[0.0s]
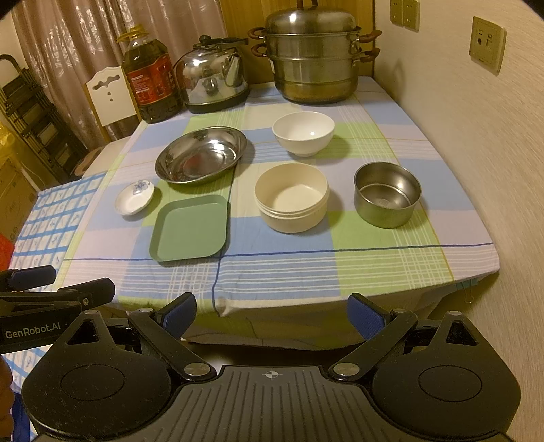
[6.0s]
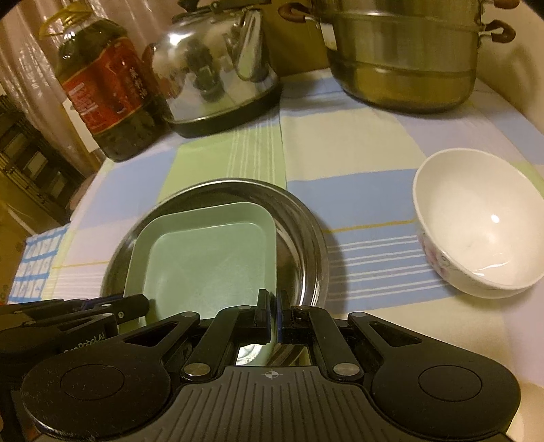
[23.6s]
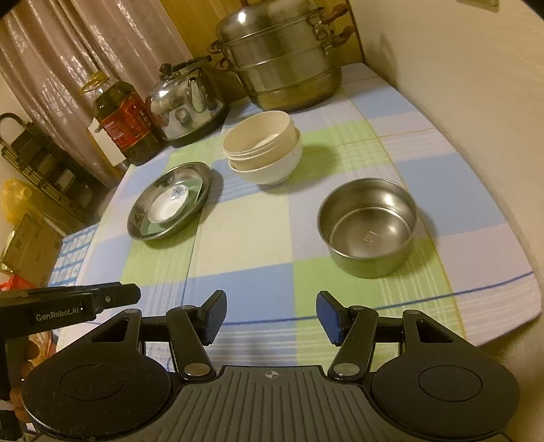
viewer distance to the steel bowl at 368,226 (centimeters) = 30.4
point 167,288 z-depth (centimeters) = 37.8
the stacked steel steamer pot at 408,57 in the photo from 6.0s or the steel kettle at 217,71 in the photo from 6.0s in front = stacked steel steamer pot
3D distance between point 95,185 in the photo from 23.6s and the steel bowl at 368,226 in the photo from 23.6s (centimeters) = 262.2
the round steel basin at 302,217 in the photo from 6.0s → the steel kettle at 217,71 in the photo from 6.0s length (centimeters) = 27.2
